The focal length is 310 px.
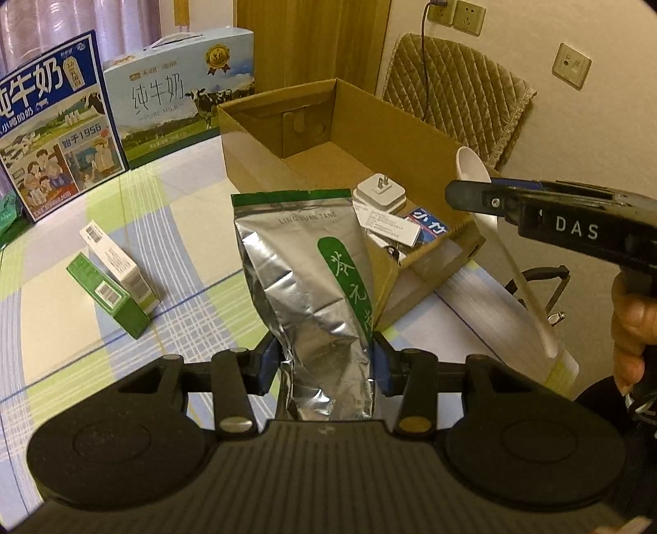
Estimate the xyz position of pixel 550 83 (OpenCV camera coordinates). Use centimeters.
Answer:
(52.9, -42.5, 48.5)

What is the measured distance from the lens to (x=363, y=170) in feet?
1.63

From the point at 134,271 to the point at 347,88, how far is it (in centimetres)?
40.4

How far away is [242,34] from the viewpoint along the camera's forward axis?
412 millimetres

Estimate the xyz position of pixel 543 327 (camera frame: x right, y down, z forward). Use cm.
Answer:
(14.3, 4.2, 16.3)

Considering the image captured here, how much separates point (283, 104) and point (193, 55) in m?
0.19

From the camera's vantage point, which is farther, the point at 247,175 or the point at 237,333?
the point at 247,175

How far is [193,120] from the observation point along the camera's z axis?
478 millimetres

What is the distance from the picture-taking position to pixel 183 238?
1.244 ft

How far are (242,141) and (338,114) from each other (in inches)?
8.87

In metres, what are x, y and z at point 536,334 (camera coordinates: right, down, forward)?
(0.273, 0.092, 0.323)

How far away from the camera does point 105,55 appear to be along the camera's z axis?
0.79 m

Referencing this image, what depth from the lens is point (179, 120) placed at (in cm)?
46.2

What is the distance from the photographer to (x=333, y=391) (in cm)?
12.4

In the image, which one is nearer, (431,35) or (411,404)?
(411,404)

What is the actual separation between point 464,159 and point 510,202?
0.200 feet

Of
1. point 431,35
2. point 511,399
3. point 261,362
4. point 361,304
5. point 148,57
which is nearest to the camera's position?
point 511,399

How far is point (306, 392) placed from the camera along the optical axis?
0.406 feet

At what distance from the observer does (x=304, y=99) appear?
1.418 feet

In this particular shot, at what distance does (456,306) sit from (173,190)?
0.44 meters

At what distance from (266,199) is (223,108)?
0.30 m

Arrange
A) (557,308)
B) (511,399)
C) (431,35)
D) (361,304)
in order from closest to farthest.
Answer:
(511,399), (361,304), (431,35), (557,308)
